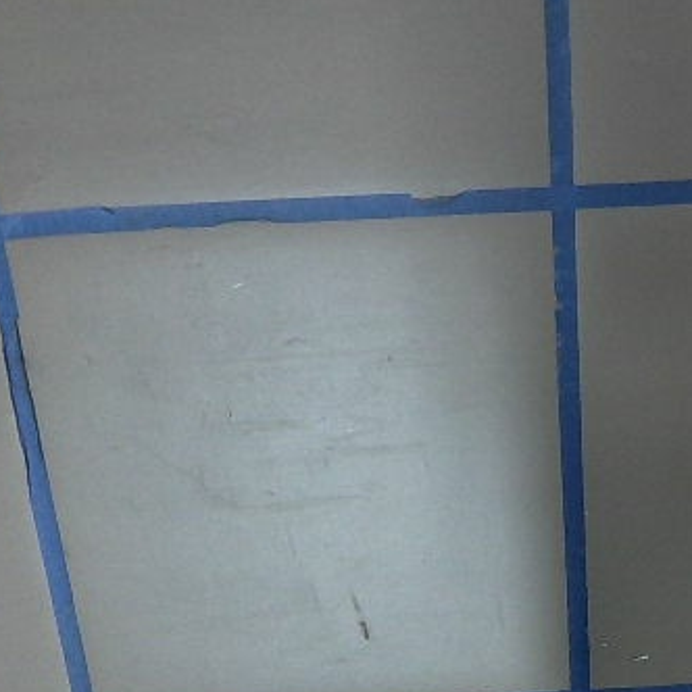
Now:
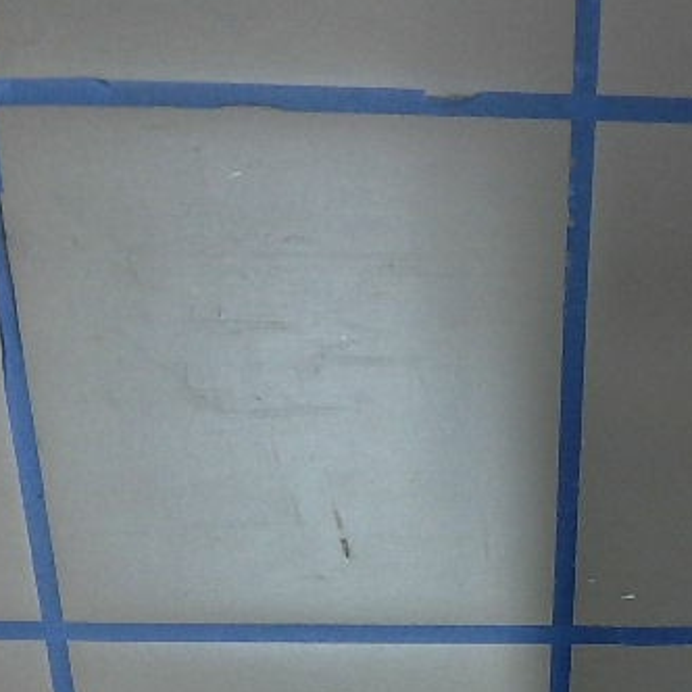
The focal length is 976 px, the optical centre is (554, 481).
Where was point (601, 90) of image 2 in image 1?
[578, 181]
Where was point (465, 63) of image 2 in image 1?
[447, 166]
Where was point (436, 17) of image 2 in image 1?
[417, 126]
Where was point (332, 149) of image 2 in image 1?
[327, 255]
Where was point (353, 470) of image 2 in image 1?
[367, 555]
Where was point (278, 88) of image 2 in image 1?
[272, 203]
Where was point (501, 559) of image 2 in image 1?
[515, 630]
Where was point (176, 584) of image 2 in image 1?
[203, 676]
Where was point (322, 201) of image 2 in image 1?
[320, 304]
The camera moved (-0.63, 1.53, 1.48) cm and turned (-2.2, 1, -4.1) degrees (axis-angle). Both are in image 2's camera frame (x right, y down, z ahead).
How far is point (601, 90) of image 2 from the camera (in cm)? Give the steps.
Same point in image 1: (578, 181)
Lens distortion: small
With the camera's turn undone = (578, 181) rotated by (2.2, -1, 4.1) degrees = (584, 142)
Disparity in y = 142 − 90 = 52 px
Pixels from centre = 142 − 481 = -339 px
Depth = (focal length × move down − pixels from centre × move ahead) / disparity = (976 × 1.53 − (-339) × 1.48) / 52 = (1493.28 − (-501.72)) / 52 = 1995 / 52 = 38.4 cm
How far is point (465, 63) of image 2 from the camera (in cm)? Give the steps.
Same point in image 1: (447, 166)
Lens distortion: small
With the camera's turn undone = (447, 166) rotated by (2.2, -1, 4.1) degrees = (453, 116)
Disparity in y = 116 − 63 = 53 px
Pixels from centre = 116 − 481 = -365 px
Depth = (focal length × move down − pixels from centre × move ahead) / disparity = (976 × 1.53 − (-365) × 1.48) / 53 = (1493.28 − (-540.2)) / 53 = 2033.48 / 53 = 38.4 cm
